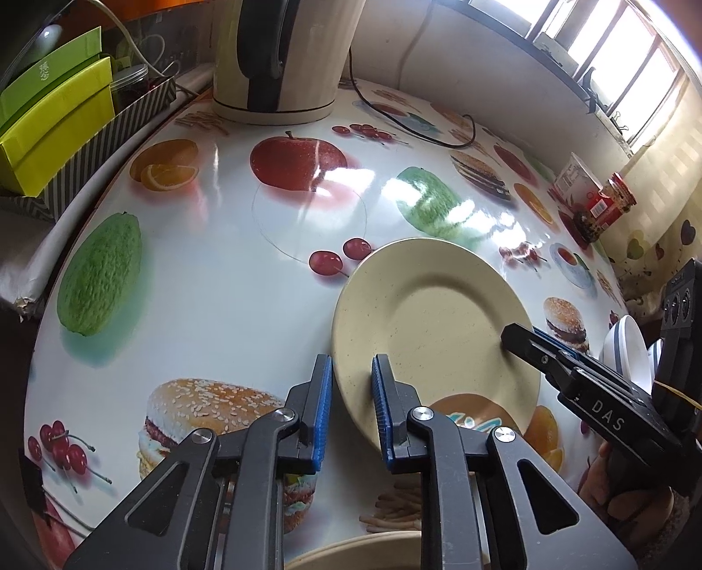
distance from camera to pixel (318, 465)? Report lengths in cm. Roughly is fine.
6 cm.

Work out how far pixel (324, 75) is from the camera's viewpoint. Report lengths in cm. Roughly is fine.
20 cm.

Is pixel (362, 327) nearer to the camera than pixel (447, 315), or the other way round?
Pixel (362, 327).

